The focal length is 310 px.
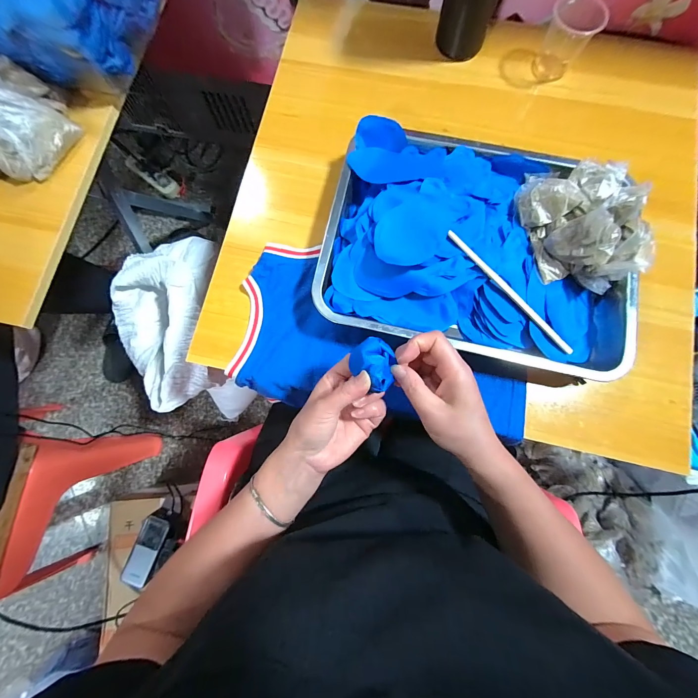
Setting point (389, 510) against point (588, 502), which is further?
point (588, 502)

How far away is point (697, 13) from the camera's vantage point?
42.71 inches

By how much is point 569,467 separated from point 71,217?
106.8cm

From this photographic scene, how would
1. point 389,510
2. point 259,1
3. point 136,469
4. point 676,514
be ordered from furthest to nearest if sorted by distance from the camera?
point 136,469 > point 676,514 > point 259,1 > point 389,510

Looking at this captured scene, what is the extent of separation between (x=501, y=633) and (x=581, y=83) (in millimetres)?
717

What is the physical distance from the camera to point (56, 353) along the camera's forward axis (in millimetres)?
948

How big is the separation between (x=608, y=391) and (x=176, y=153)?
4.655ft

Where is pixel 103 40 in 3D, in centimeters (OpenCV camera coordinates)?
(-30.2, -37.9, 38.0)

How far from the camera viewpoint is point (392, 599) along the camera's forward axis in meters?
0.20

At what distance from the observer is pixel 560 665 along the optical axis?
17.3cm

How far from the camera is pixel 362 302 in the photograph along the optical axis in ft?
1.19

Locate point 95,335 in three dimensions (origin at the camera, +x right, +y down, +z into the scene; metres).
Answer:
(-0.790, -0.041, 0.963)

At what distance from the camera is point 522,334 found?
1.202 feet

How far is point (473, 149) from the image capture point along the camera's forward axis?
40.0 centimetres

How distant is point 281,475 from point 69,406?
0.98 metres

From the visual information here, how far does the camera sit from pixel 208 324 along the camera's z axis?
397 mm

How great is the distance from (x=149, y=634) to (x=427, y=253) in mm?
429

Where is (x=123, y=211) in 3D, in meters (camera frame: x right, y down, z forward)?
(-0.485, -0.295, 0.663)

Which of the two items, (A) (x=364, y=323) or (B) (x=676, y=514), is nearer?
(A) (x=364, y=323)

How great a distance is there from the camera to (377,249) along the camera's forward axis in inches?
13.10

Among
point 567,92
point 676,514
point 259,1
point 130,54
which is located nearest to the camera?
point 130,54

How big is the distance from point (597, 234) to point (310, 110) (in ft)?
1.36

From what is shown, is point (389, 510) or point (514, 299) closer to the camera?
point (389, 510)
